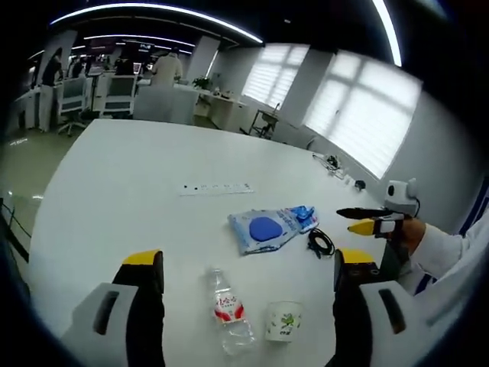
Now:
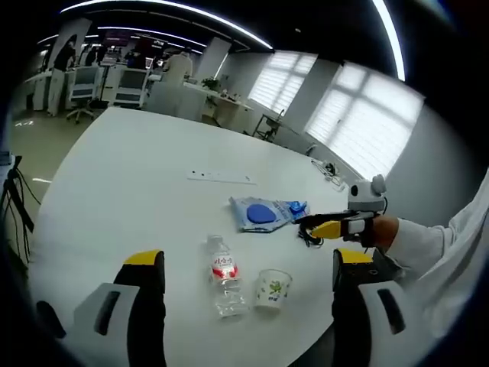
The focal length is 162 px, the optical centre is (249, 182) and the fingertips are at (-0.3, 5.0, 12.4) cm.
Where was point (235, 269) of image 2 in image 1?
[240, 308]
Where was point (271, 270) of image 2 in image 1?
[282, 302]
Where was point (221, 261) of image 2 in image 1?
[224, 302]
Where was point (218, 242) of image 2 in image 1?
[219, 277]
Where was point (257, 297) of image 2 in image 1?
[268, 332]
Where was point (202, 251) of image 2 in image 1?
[203, 285]
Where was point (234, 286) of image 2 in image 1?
[240, 324]
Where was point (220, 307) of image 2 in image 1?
[226, 346]
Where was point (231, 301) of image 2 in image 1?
[238, 340]
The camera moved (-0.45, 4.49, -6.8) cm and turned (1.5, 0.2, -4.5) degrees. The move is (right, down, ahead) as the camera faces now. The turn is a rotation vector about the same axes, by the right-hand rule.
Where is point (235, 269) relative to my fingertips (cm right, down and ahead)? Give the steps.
Same point in image 1: (240, 308)
Lens distortion: too large to triangulate
Estimated depth ≈ 25.9 cm
Right of the camera ≈ -2.5 cm
Down from the camera ≈ 15.5 cm
Offset = (right, down, depth) - fingertips = (-2.5, 15.5, 25.9) - (-0.3, 5.0, 12.4) = (-2.2, 10.5, 13.5) cm
If I closed now, would that point be between the fingertips? no
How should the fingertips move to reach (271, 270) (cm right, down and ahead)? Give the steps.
Same point in image 1: (282, 302)
Lens distortion: too large to triangulate
Estimated depth ≈ 28.3 cm
Right of the camera ≈ 4.4 cm
Down from the camera ≈ 17.4 cm
Offset = (right, down, depth) - fingertips = (4.4, 17.4, 28.3) - (-0.3, 5.0, 12.4) = (4.7, 12.4, 15.9) cm
If I closed now, would that point be between the fingertips? no
